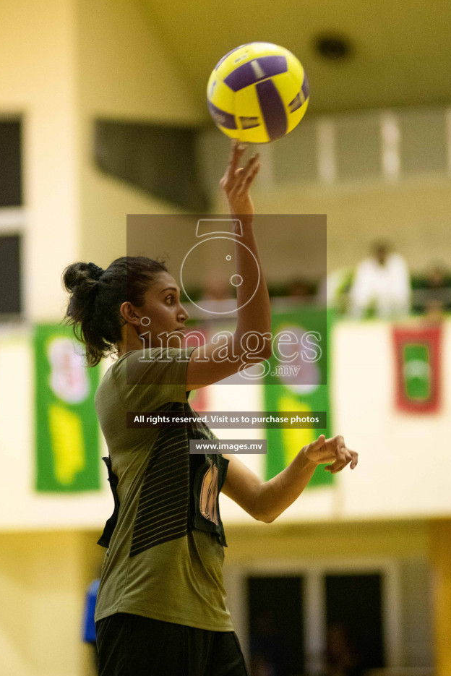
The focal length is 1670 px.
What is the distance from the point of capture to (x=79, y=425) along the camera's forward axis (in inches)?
470

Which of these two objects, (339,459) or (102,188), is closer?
(339,459)

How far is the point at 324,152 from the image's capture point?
18.2 metres

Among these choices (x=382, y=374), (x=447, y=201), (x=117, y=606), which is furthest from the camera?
(x=447, y=201)

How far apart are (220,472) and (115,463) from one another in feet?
1.03

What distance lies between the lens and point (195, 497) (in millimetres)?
3741

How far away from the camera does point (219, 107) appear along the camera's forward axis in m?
5.08

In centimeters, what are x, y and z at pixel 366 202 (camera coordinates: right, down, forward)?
(158, -152, 1868)

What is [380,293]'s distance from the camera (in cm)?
1291

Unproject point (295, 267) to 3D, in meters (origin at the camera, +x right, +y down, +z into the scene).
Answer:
(0.77, -0.78, 18.54)

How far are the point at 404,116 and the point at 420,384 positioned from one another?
634 centimetres

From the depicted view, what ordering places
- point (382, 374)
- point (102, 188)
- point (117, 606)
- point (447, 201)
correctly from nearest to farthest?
point (117, 606), point (382, 374), point (102, 188), point (447, 201)

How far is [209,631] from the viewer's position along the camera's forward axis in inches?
144

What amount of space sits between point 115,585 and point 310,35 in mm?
12285

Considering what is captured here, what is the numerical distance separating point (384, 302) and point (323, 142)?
19.3 feet

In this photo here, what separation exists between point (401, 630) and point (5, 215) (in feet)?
18.7

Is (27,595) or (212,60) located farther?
(212,60)

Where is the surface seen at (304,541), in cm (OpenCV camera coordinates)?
(77, 199, 1627)

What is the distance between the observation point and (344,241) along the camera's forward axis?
1884 cm

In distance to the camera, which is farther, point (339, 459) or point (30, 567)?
point (30, 567)

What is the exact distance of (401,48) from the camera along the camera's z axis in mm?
16133

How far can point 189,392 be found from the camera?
3643 millimetres

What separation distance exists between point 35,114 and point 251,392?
3.38 metres
